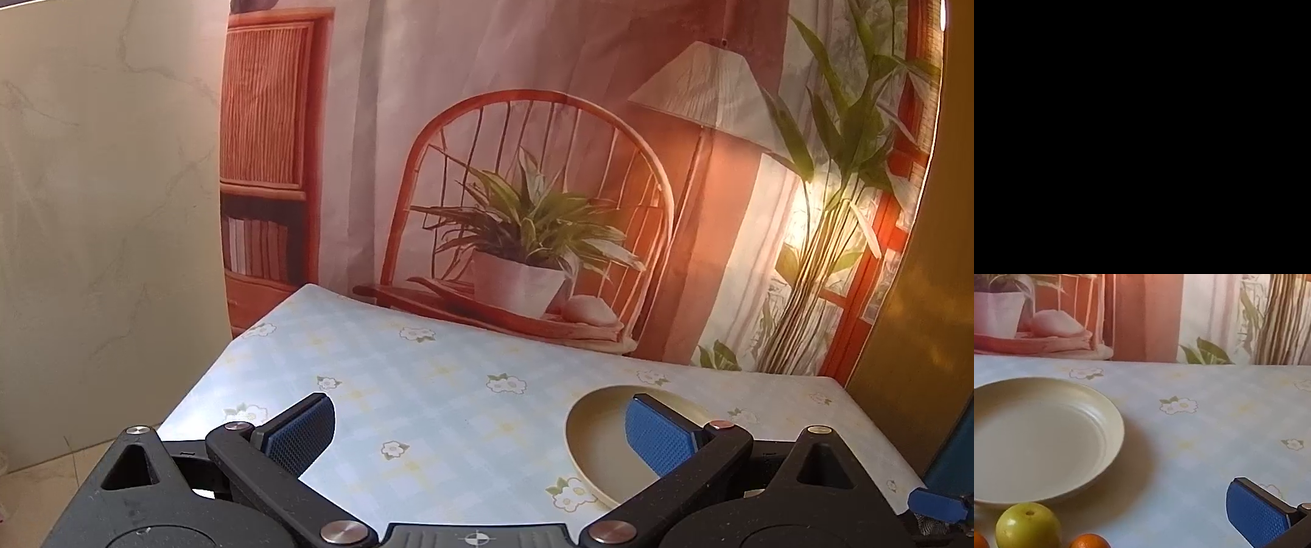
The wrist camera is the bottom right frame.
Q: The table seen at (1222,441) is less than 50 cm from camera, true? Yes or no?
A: Yes.
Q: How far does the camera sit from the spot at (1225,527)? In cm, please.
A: 30.4 cm.
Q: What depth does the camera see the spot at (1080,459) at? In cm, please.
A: 35.7 cm.
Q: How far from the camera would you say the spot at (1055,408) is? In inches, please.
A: 16.6 in.
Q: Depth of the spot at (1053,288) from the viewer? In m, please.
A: 0.592 m.
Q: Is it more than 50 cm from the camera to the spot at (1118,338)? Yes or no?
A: Yes.
